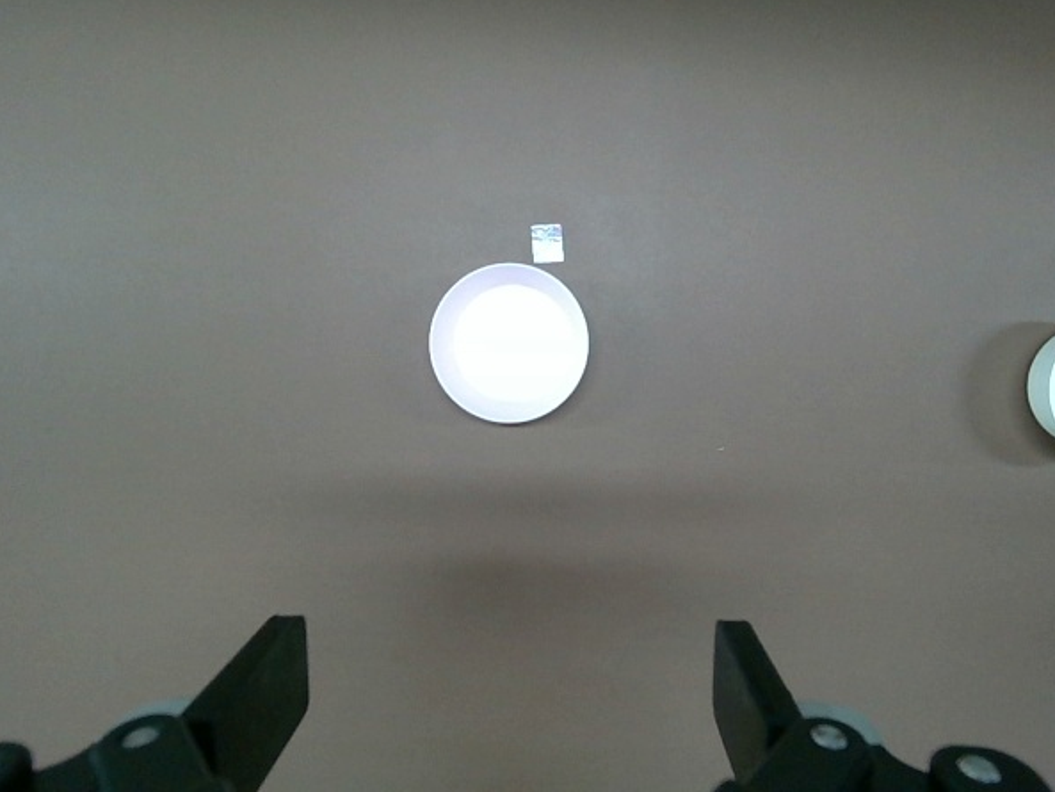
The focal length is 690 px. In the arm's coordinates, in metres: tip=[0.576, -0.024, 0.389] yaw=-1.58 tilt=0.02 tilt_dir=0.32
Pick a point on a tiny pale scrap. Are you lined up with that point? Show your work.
Tiny pale scrap: pixel (548, 239)
Spot straight below the gripper: (549, 417)
Error right in the image ≈ 0.002 m
Error up in the image ≈ 0.143 m
Image right, in the arm's axes = (cos(yaw), sin(yaw)) = (cos(-1.58), sin(-1.58)) = (-0.009, -1.000)
Image up, in the arm's axes = (-sin(yaw), cos(yaw)) = (1.000, -0.009)
Move = error right × image right + error up × image up = 0.002 × (-0.009, -1.000) + 0.143 × (1.000, -0.009) = (0.143, -0.003) m
Target = tip + move = (0.576, -0.024) + (0.143, -0.003) = (0.719, -0.027) m
Distance to move = √(0.143² + (-0.003)²) = 0.143 m
Lined up (within 0.02 m)? 0.143 ≥ 0.02, so no
